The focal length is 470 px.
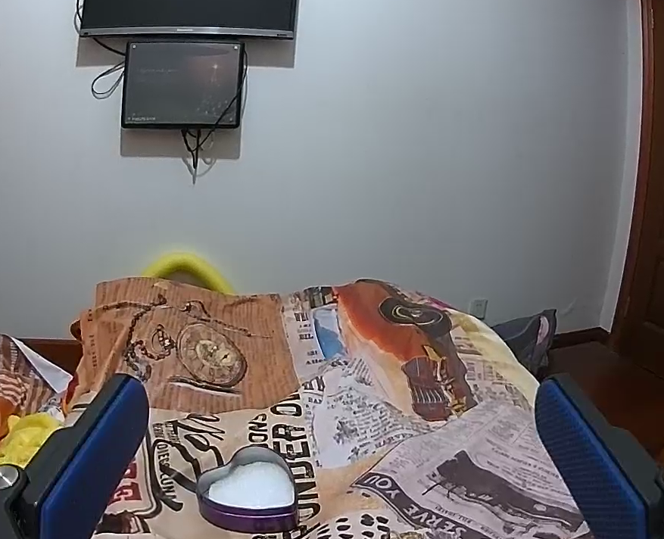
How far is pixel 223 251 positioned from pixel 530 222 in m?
1.303

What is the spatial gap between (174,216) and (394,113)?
87.0 cm

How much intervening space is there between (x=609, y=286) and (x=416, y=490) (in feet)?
7.256

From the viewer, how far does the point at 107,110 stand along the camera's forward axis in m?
1.372

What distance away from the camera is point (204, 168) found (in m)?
1.516

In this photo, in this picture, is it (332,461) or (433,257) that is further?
(433,257)

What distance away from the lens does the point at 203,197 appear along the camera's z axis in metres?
1.542

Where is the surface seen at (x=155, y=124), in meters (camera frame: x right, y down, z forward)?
(-0.570, -0.460, 1.369)

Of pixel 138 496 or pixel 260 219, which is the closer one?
pixel 138 496

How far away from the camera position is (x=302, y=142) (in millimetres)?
1577

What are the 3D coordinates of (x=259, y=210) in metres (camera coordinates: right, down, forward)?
(-0.254, -0.207, 1.604)

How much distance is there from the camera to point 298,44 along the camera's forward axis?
58.07 inches

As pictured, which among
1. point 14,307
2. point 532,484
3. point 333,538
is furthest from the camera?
point 14,307

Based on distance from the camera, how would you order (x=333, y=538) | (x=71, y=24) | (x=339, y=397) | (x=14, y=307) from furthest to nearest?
(x=14, y=307)
(x=71, y=24)
(x=339, y=397)
(x=333, y=538)

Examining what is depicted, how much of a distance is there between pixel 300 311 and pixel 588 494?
95.6cm

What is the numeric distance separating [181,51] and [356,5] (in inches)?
25.59

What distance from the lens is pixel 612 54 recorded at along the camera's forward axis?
1.813 metres

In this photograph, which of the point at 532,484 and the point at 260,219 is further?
the point at 260,219

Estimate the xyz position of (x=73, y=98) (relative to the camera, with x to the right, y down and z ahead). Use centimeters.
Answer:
(-88.5, -56.7, 132.6)

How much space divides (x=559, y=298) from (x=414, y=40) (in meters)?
1.394

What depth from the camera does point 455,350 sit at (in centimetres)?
85.5

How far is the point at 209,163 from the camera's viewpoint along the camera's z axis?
1.515 m

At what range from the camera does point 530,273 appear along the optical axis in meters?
1.994
